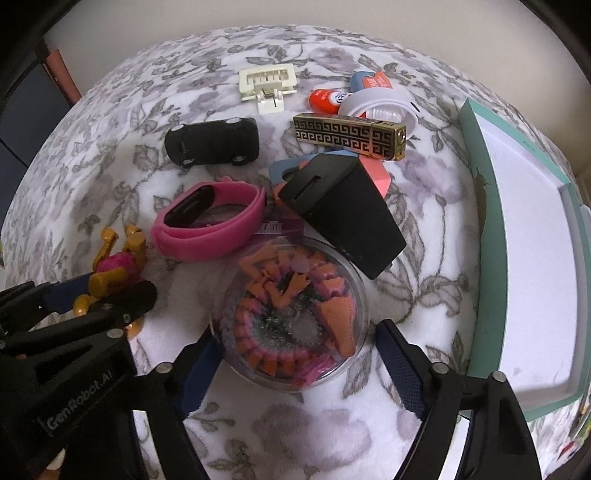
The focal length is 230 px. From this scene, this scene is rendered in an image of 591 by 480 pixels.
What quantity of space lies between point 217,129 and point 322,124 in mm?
68

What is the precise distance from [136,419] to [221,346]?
0.331 feet

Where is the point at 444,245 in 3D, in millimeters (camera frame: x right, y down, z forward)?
(95, -10, 128)

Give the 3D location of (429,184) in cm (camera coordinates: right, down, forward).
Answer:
(9.6, -5.6, 14.1)

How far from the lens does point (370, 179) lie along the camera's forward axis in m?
0.08

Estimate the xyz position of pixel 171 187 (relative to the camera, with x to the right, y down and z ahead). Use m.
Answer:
(-0.095, -0.054, 0.144)

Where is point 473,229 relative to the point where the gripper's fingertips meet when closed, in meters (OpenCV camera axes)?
(0.127, -0.059, 0.001)

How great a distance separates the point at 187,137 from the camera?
0.413ft

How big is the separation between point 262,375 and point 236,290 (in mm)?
40

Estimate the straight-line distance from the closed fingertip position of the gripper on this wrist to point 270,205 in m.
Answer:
0.07

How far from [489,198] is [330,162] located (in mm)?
128

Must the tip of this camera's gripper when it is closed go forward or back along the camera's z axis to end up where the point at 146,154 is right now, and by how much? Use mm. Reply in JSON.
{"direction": "forward", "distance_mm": 28}

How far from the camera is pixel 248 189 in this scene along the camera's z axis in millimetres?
124

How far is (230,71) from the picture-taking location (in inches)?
7.76

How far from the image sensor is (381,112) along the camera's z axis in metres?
0.13

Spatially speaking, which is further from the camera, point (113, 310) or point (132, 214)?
point (132, 214)

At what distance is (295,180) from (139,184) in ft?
0.47

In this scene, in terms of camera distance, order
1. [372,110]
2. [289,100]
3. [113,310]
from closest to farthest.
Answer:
[113,310] → [372,110] → [289,100]

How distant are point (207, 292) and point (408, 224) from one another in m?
0.13

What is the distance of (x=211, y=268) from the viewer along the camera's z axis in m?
0.12

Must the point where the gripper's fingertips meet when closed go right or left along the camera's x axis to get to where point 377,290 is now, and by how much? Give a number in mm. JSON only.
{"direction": "right", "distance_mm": 42}

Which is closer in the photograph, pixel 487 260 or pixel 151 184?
pixel 487 260

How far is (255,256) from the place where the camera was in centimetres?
10.3

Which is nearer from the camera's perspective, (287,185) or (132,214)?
(287,185)

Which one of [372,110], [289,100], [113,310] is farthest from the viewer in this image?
[289,100]

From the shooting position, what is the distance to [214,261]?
0.13 metres

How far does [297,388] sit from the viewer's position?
88mm
